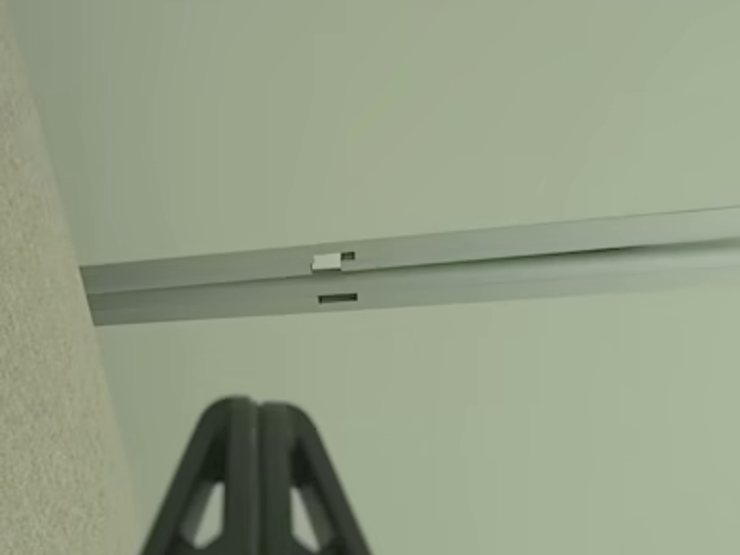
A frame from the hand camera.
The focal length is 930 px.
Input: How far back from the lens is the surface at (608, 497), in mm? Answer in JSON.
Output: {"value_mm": 862}
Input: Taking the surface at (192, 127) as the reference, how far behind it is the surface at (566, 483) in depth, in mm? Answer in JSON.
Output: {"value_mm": 206}
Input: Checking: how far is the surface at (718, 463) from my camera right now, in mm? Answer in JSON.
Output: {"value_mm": 843}
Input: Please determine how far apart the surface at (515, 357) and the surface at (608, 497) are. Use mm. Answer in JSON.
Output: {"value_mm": 187}
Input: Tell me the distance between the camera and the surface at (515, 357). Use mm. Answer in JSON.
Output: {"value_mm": 776}
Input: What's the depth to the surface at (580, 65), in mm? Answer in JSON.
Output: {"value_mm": 637}
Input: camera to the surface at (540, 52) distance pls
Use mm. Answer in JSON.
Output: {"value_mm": 631}
